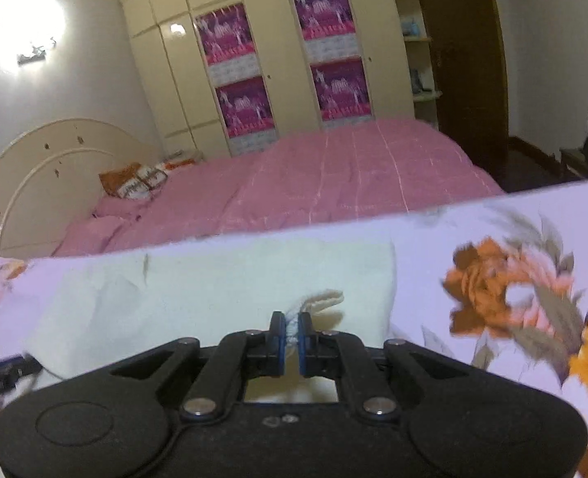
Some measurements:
Which one is less deep in the scene, the point at column 496, row 109 or the point at column 56, row 184? Tell me briefly.
Answer: Pretty sure it's the point at column 56, row 184.
What is the distance between the camera and the point at column 267, row 5? Tell me briefly.
Answer: 1.83 m from the camera.
How far off is the point at column 187, row 345 from whoever took this picture? Tell me briefly.
Answer: About 0.09 m from the camera.
